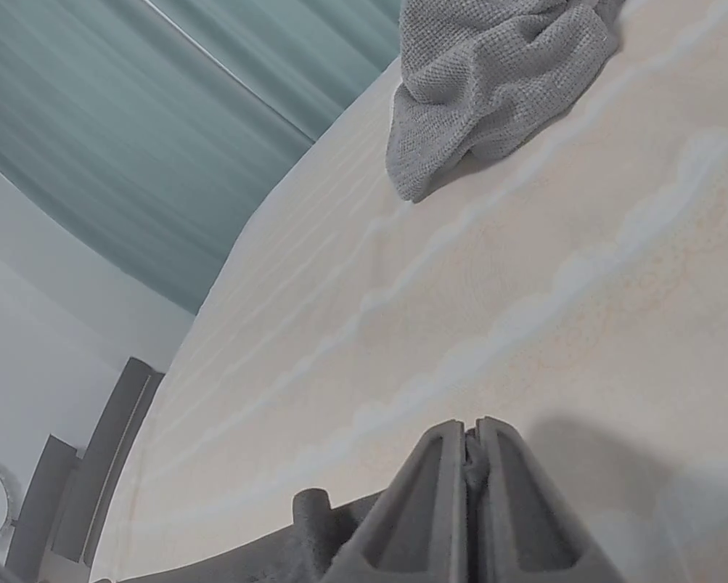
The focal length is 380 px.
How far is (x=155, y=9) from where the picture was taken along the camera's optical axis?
121.2 centimetres

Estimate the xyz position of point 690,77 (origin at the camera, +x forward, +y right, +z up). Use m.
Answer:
(0.098, 0.129, 0.085)

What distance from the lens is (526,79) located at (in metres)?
0.154

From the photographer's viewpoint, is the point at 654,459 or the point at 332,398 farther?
the point at 332,398

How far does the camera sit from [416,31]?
7.62 inches

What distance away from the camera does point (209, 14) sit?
3.984 ft

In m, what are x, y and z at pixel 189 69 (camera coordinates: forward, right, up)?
(1.386, -0.777, 0.876)

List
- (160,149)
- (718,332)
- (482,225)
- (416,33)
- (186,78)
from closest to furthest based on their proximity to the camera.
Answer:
(718,332) → (482,225) → (416,33) → (186,78) → (160,149)

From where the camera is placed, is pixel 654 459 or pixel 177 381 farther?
pixel 177 381

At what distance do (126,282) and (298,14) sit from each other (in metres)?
1.972

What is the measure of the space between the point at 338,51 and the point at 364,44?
0.330 ft

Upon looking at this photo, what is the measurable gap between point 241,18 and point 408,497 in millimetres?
1631

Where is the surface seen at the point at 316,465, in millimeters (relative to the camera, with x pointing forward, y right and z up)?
(189, -26, -87)

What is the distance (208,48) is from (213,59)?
0.051 metres

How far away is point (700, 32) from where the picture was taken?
101mm

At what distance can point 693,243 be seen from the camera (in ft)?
0.259

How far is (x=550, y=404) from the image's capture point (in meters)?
0.100

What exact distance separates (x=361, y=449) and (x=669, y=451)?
0.125 meters

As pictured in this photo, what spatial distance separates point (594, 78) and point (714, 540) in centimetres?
20.4

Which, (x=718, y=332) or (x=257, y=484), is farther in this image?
(x=257, y=484)

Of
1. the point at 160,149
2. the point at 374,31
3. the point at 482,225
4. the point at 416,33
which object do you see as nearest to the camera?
the point at 482,225

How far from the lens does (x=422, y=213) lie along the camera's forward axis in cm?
23.2

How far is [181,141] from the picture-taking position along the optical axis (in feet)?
5.362
